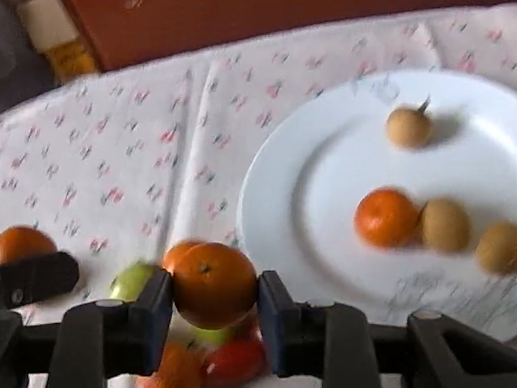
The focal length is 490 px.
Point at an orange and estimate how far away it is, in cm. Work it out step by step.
Location: (384, 218)
Edges: (379, 247), (392, 188)
Span in pixels = √((392 - 379)² + (247 - 188)²) = 60 px
True span ≈ 3.0 cm
Distance from the camera = focal length · true span / span in pixels = 490 · 3.0 / 60 = 24.5 cm
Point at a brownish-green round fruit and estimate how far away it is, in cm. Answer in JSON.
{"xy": [443, 221], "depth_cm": 22.2}
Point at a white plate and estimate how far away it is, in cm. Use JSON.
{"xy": [498, 153], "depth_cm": 26.0}
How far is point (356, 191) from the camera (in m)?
0.278
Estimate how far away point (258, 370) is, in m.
0.222
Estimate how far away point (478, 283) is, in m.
0.212
